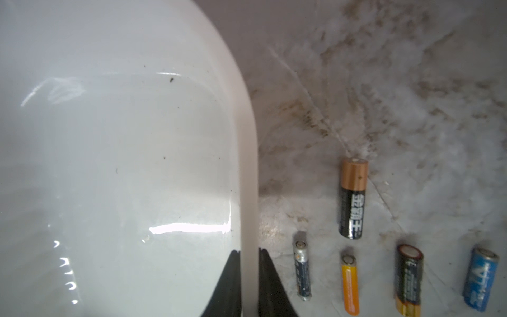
> What distance separates the black-and-copper battery located at (354, 166) from the camera?
10.7 cm
> From this vantage point, how far off is the orange battery located at (349, 267)?
12.6 cm
> how long is the thing, the black-and-copper battery located at (354, 166)
4.9 cm
